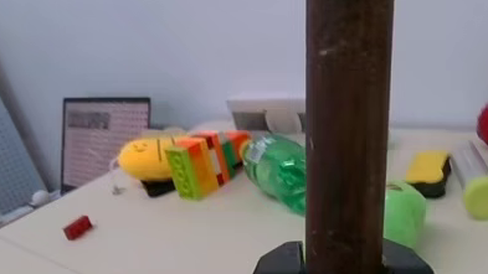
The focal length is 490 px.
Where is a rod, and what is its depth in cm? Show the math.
Position in the image: (352, 99)
Edge pixels: (307, 209), (383, 209)
Size in pixels = 383 - 307 = 76 px
True size ~ 1.2 cm
Distance = focal length * true size / size in pixels = 490 * 1.2 / 76 = 7.7 cm
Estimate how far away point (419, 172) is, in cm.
47.3
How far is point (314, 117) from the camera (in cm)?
7.3
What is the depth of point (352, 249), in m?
0.074
